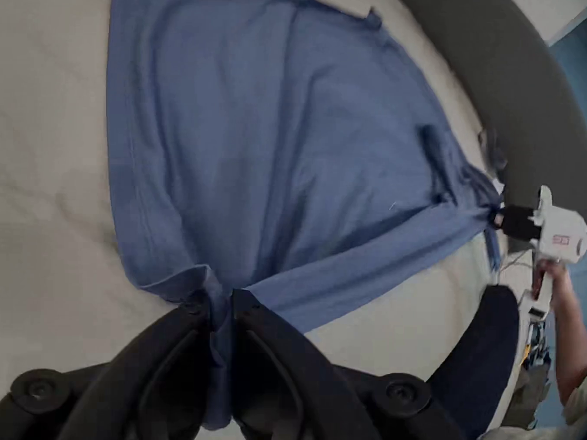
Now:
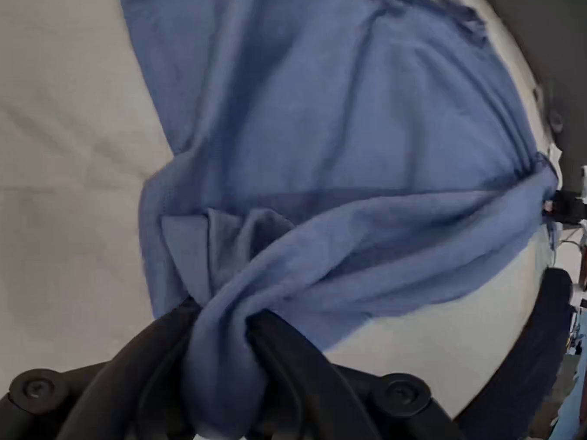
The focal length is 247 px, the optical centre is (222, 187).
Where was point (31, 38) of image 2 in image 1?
[54, 71]
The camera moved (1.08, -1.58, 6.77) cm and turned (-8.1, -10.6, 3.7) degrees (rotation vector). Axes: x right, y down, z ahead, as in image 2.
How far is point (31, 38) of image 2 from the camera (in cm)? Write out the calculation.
Same point in image 1: (54, 71)
Lens distortion: too large to triangulate
Estimated depth ≈ 12.6 cm
